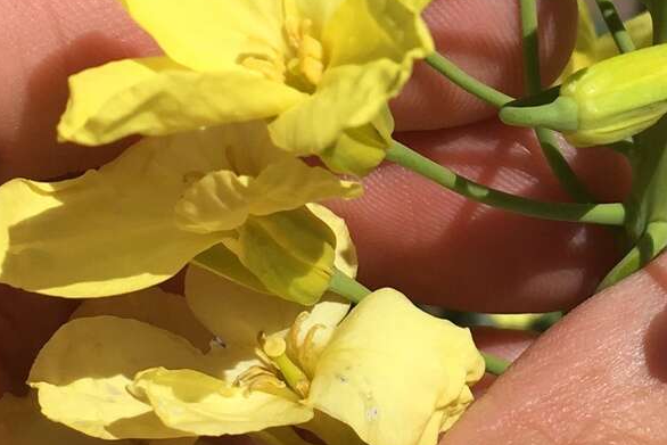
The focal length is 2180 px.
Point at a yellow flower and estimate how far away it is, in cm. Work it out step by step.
Location: (263, 373)
Endpoints: (34, 360), (477, 378)
Size in the image = √((477 - 34)² + (378 - 360)²) = 443 px
Real size ≈ 2.6 cm
Depth = focal length · real size / size in the image = 2180 · 2.6 / 443 = 12.8 cm
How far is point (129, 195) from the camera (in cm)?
12.9
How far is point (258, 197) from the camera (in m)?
0.125
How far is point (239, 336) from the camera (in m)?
0.132
